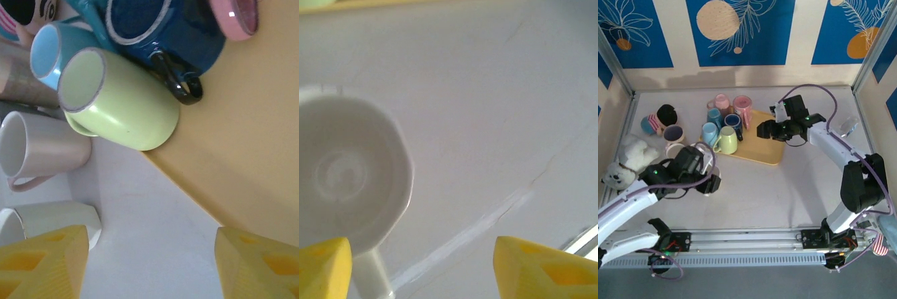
Question: Is the white mug located at [324, 175] on the left or right of the gripper as seen in the photo?
Answer: Left

Question: How far must the end effector move forward until its tips are level with the white mug located at [324, 175]?
Answer: Approximately 123 millimetres

